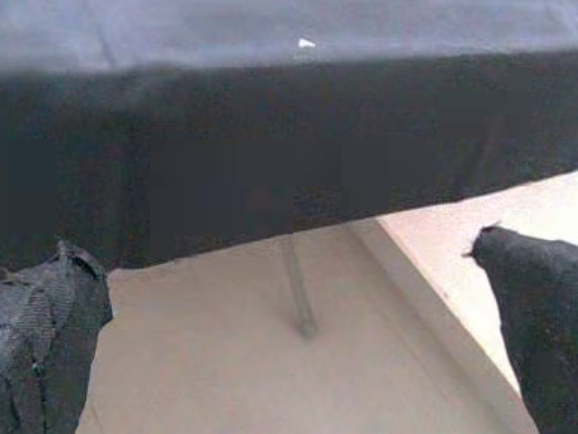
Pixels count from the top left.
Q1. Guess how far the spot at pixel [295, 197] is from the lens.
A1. Depth: 31.8 centimetres.

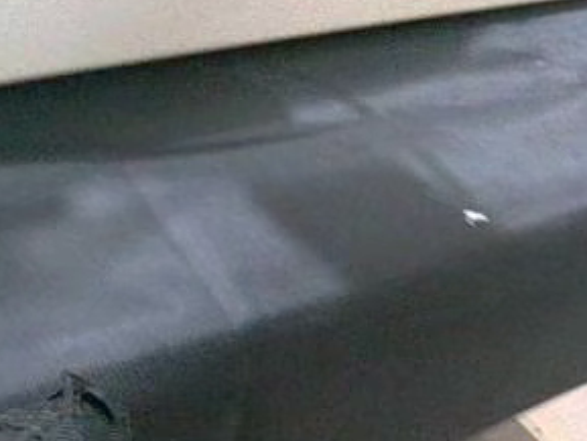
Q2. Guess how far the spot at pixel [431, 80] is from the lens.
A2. Depth: 30.2 centimetres.

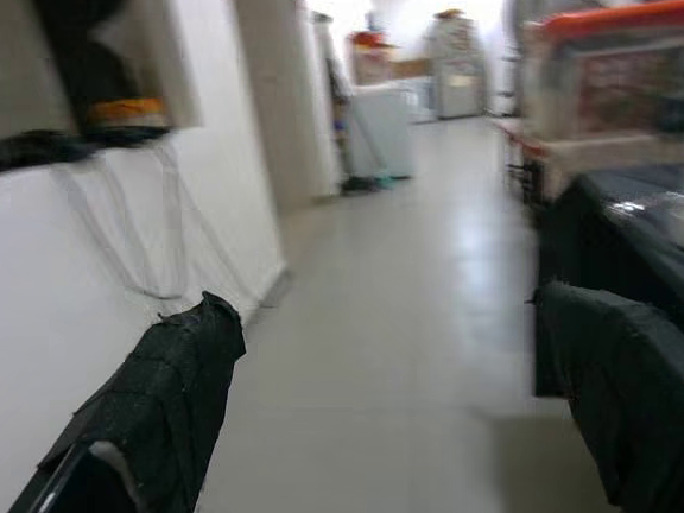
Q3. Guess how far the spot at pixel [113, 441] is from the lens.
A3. Depth: 6.1 centimetres.

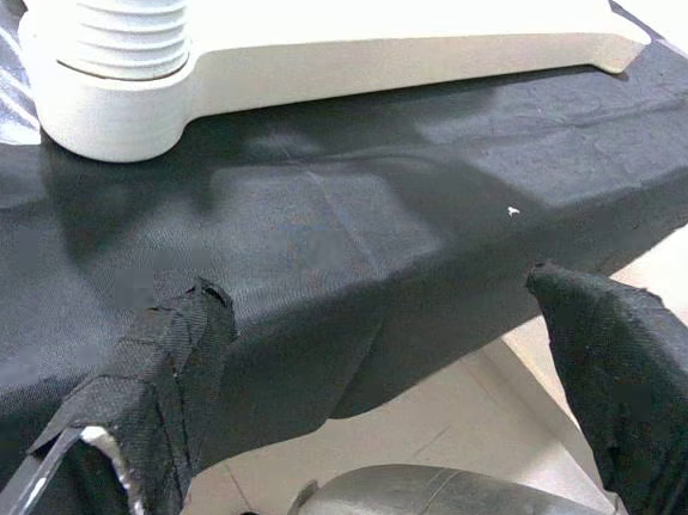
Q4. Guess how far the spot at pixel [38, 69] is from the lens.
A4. Depth: 15.6 centimetres.

